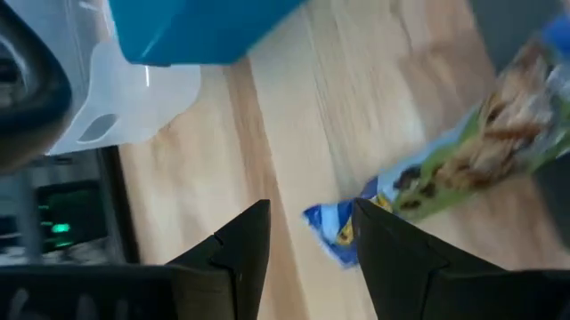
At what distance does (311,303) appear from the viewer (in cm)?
20.4

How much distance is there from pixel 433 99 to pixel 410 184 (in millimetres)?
45

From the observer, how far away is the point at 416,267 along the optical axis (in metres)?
0.063

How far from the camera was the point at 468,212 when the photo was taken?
14.1 centimetres

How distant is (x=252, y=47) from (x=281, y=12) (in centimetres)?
3.9

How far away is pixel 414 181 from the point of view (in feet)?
0.438

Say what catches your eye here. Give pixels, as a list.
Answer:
- blue-and-green wrapped bar (445,181)

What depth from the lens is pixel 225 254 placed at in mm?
64

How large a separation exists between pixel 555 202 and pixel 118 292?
0.504 feet

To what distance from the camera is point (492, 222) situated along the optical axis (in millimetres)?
136

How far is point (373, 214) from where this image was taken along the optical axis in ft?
0.293

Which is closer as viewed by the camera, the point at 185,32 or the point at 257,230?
the point at 257,230

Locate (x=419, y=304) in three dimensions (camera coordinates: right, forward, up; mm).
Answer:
(29, 62, -31)

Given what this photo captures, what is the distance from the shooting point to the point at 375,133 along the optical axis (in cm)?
16.1

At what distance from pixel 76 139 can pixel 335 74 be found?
0.666ft

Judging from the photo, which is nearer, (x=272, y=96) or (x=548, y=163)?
(x=548, y=163)

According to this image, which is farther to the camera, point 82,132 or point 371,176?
point 82,132

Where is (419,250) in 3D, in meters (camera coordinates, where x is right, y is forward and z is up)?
(0.031, 0.066, -0.020)
